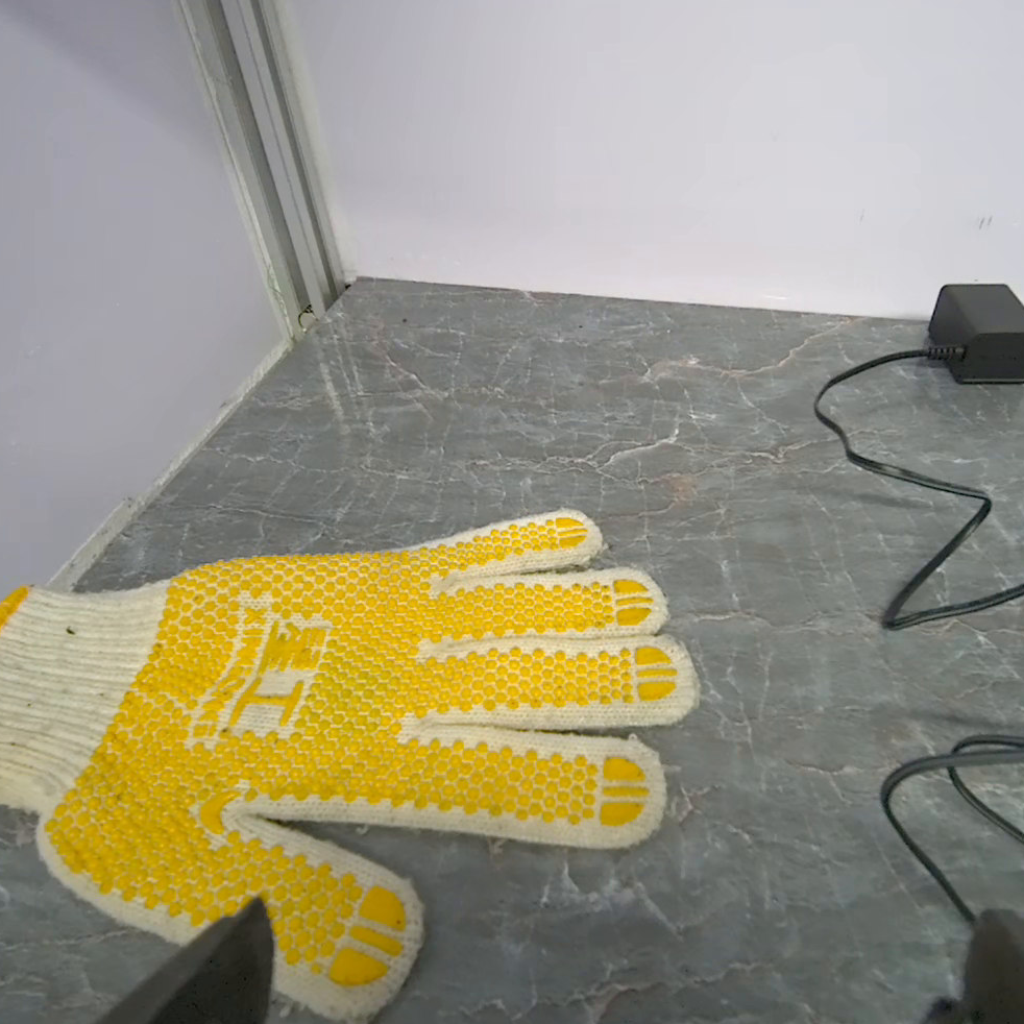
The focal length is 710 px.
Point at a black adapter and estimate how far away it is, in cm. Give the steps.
Pixel: (979, 321)
Edges: (988, 284), (988, 383)
Size in pixels = 383 - 284 = 99 px
Actual size ≈ 4.9 cm
Depth = focal length × actual size / size in pixels = 710 × 4.9 / 99 = 35.1 cm
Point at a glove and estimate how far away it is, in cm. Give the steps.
Pixel: (243, 695)
Edges: (257, 558), (323, 1014)
Size in pixels = √((323 - 257)² + (1014 - 558)²) = 461 px
Actual size ≈ 14.1 cm
Depth = focal length × actual size / size in pixels = 710 × 14.1 / 461 = 21.7 cm
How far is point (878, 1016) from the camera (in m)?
0.166
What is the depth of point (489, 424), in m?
0.332
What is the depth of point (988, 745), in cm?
21.6
